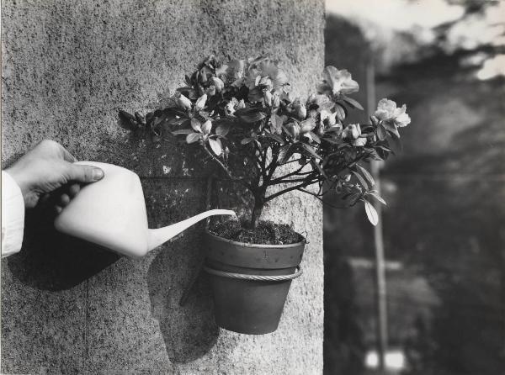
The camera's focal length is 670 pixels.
At full length, the plastic watering can measures close to 20.6 cm.
The true width of the flower pot near (250, 282) is 11.8 cm.
Lengthwise, the rope around pot near (254, 277) comes in at around 13.2 cm.
